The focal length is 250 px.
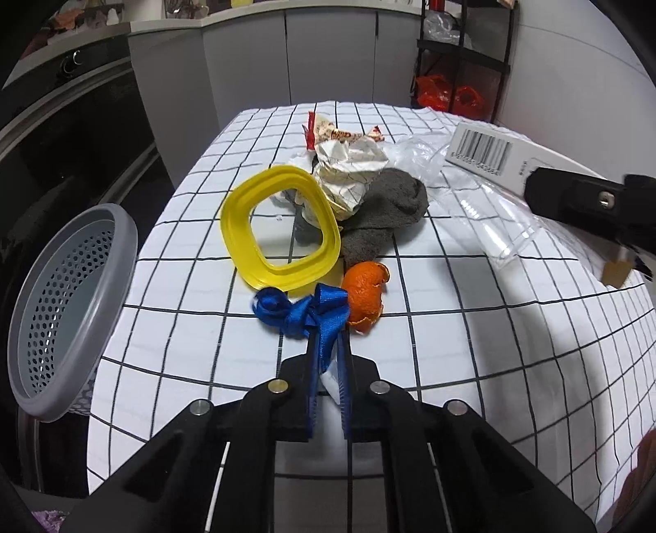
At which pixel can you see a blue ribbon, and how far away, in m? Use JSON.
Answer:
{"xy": [304, 312], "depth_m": 0.130}

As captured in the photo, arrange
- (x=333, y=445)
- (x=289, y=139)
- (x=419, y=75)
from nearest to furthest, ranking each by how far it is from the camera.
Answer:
(x=333, y=445)
(x=289, y=139)
(x=419, y=75)

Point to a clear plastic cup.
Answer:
[492,213]

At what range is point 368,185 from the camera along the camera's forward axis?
0.15 metres

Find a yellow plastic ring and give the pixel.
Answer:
(279, 230)

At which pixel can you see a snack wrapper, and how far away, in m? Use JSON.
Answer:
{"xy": [340, 133], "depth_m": 0.217}

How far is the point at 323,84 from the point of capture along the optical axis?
845mm

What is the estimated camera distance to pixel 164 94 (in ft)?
1.66

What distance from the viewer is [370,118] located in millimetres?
364

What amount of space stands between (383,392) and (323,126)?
235 millimetres

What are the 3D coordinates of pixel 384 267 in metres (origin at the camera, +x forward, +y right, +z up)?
(0.147, 0.033, 0.004)

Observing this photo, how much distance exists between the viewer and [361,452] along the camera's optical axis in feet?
0.34

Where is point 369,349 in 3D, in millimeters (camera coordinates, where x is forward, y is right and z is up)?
(139, 23, -43)

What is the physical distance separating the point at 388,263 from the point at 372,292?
48mm

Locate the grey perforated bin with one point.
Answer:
[66,304]

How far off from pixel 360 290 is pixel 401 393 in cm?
6.9

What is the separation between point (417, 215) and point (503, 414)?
15.0cm

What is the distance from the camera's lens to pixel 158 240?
7.70 inches

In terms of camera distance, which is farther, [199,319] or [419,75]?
[419,75]

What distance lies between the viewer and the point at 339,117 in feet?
1.20

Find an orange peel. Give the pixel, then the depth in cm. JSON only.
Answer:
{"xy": [365, 291], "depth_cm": 13.5}

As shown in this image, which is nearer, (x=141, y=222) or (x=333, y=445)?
(x=333, y=445)

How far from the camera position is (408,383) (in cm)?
12.5
